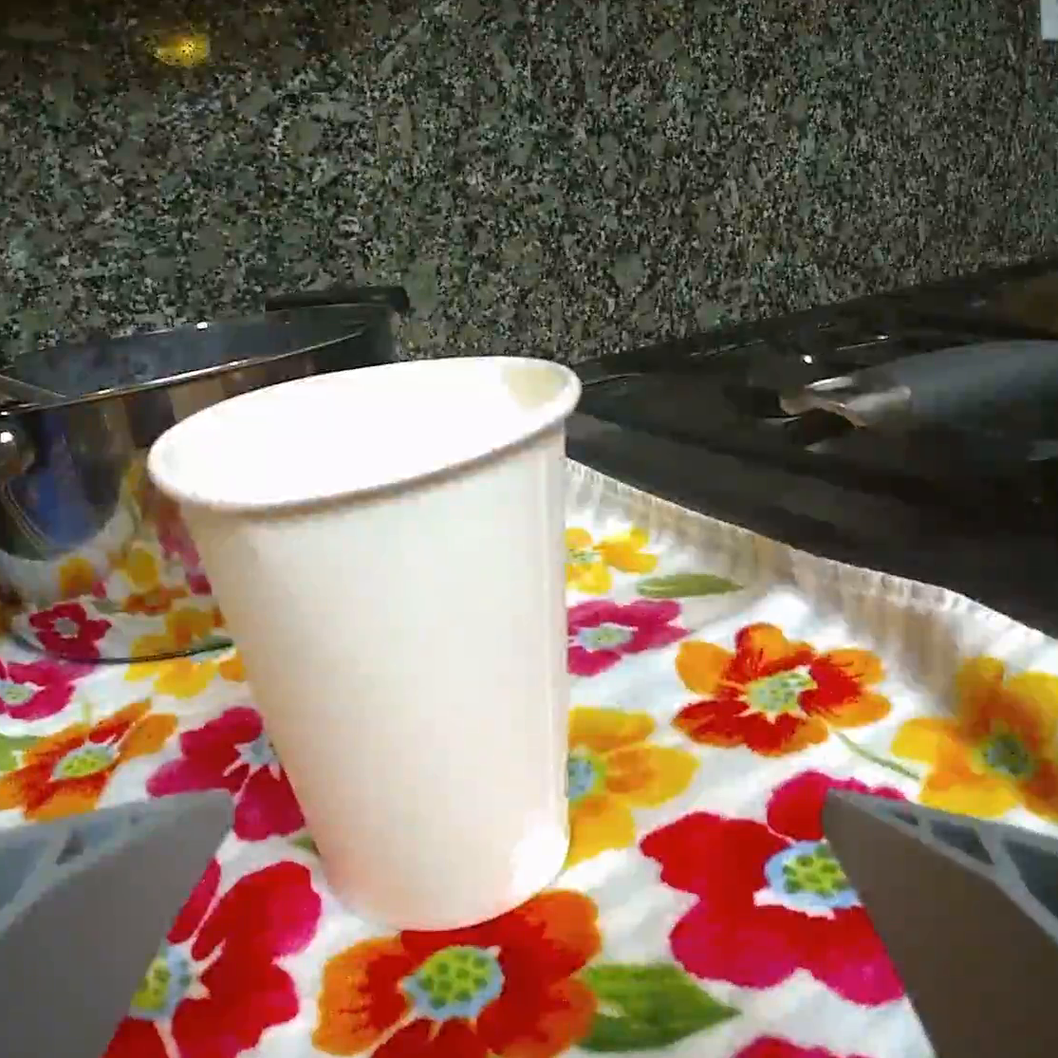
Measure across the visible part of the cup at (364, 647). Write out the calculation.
True span ~ 12.1 cm
Endpoints: (364, 368), (364, 915)
Apparent span = 915 - 368 = 547 px
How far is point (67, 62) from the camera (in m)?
0.488
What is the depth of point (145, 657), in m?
0.340
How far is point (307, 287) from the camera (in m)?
0.587
